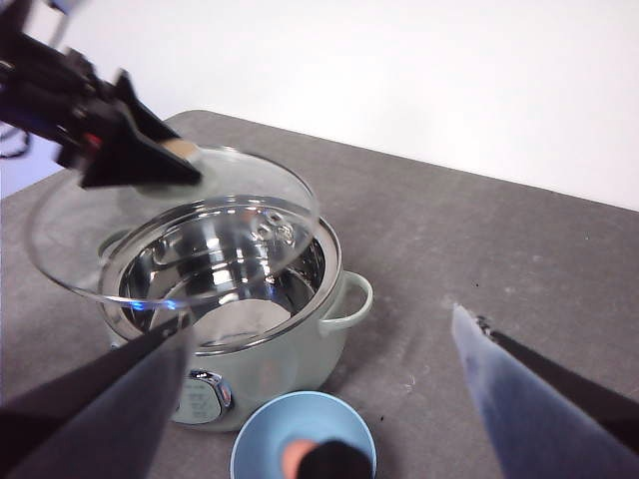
Check whether the blue ridged bowl near column 305, row 433 sits less than 10 centimetres away from the jaw tips. (Y/N)
N
